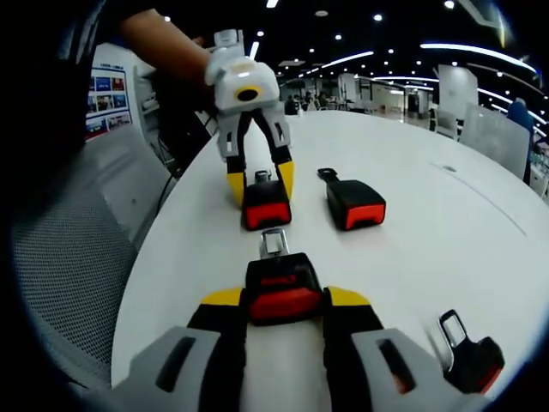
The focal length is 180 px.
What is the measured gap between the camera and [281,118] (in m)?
0.213

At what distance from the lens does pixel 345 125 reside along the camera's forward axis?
27.59 inches

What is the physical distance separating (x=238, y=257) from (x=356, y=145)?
1.367 feet

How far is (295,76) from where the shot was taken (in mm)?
5314

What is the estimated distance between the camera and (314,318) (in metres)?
0.108

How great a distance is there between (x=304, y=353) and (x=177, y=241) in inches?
7.17

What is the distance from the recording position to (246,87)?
149 mm

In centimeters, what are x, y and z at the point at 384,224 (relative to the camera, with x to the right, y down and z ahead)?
(11.4, 1.5, 17.5)

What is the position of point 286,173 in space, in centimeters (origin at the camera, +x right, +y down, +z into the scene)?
(0.7, -4.7, 22.7)

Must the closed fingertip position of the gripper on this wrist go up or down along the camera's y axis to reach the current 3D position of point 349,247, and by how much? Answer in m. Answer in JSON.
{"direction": "up", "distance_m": 0.027}

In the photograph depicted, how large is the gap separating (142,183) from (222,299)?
312 mm

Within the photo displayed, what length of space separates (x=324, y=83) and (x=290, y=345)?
276.83 inches

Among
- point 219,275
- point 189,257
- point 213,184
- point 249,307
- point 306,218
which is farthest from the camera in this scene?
point 213,184

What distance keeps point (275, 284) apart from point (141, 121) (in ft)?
8.451

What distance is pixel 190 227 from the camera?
214mm

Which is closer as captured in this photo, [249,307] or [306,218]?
[249,307]

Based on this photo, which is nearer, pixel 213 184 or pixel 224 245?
pixel 224 245

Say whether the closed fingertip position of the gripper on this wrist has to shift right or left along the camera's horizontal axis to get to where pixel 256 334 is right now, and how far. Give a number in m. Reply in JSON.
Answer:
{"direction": "left", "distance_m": 0.020}

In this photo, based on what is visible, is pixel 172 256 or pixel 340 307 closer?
pixel 340 307

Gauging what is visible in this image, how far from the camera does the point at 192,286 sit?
139mm

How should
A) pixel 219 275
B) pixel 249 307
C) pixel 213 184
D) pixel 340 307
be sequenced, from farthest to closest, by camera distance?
1. pixel 213 184
2. pixel 219 275
3. pixel 249 307
4. pixel 340 307

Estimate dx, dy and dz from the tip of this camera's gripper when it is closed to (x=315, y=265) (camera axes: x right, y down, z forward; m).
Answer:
(0.025, -0.015, 0.021)

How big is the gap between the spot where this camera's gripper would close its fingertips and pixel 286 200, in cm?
9.5

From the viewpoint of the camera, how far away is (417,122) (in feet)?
12.719

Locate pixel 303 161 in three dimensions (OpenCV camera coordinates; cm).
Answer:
(4.5, -9.8, 35.4)

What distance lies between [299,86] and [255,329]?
696.7 centimetres

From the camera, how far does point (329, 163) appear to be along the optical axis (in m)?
0.330
